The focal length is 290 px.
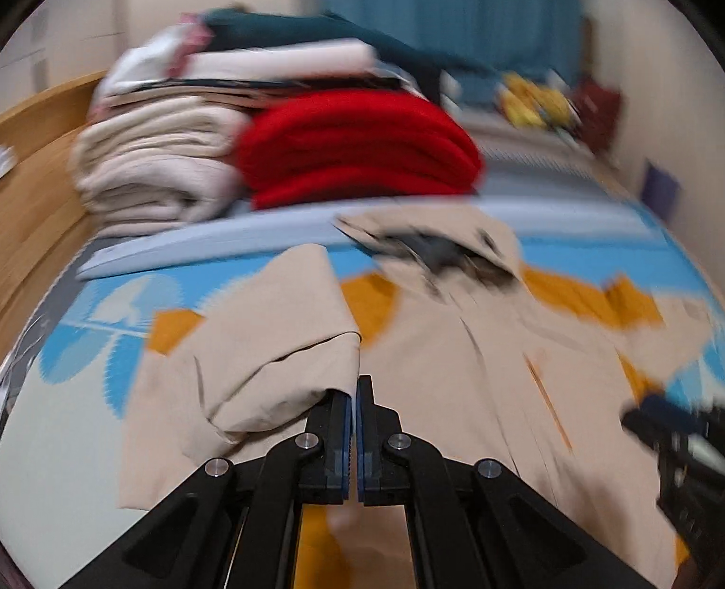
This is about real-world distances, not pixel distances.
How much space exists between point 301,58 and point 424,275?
0.594 metres

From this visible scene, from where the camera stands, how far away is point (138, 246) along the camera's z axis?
552mm

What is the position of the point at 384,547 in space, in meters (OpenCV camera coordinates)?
(0.021, 0.220, 0.184)

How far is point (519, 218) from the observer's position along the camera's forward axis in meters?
0.601

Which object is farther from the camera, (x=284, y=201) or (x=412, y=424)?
(x=284, y=201)

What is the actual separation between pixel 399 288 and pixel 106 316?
1.888 feet

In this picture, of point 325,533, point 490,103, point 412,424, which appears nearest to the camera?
point 325,533

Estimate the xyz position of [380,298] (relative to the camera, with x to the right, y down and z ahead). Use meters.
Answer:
(0.025, 0.005, 0.413)

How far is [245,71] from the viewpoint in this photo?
524mm

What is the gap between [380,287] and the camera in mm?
422

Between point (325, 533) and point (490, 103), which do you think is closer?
point (325, 533)

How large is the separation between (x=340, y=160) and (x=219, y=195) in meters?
0.292

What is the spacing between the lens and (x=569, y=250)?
21.03 inches

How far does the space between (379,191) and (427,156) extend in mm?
144

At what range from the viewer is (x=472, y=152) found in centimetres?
60.0

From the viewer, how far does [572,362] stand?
32.6 centimetres

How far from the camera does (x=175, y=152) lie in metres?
0.561

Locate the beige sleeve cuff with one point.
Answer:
(289, 364)
